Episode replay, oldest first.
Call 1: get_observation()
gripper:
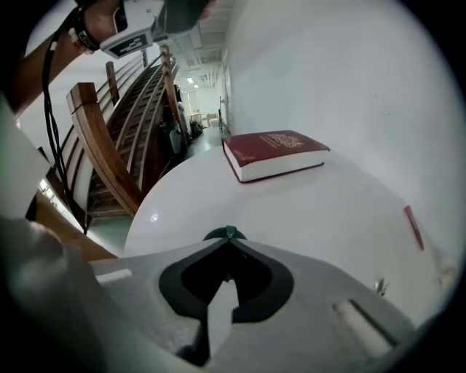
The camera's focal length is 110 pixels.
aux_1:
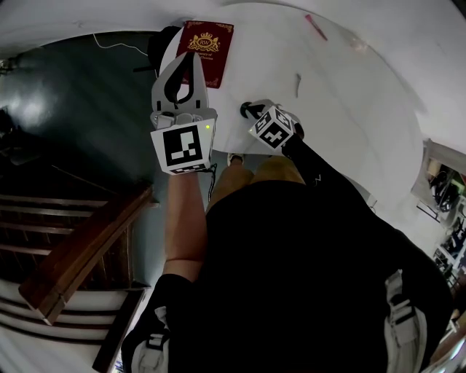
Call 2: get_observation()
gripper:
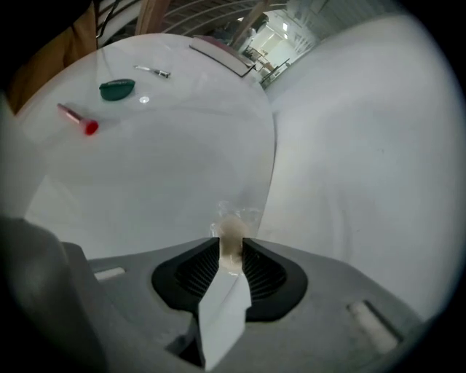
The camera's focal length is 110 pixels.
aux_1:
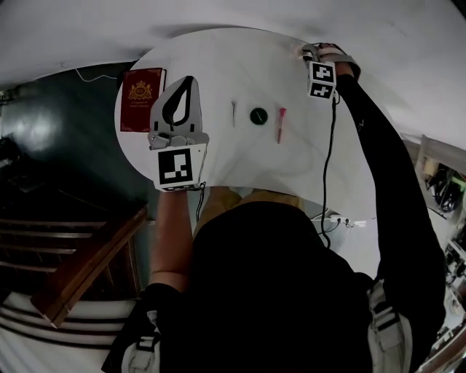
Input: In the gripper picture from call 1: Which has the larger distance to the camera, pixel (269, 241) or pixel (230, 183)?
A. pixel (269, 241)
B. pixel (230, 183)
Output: B
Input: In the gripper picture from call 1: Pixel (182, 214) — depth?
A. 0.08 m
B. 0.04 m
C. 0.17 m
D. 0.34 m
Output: C
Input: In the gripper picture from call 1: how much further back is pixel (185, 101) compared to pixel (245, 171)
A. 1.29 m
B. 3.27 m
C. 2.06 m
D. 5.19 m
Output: B
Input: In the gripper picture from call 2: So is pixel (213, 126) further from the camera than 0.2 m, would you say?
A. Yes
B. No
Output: B
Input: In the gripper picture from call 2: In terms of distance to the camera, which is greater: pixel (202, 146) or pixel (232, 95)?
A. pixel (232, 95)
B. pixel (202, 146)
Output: A
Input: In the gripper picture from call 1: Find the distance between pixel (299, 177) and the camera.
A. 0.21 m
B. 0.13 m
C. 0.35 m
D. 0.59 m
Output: A
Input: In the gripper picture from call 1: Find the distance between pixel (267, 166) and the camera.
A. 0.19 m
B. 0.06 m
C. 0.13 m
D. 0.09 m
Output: A
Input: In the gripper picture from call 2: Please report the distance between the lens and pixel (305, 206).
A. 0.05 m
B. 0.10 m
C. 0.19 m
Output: B
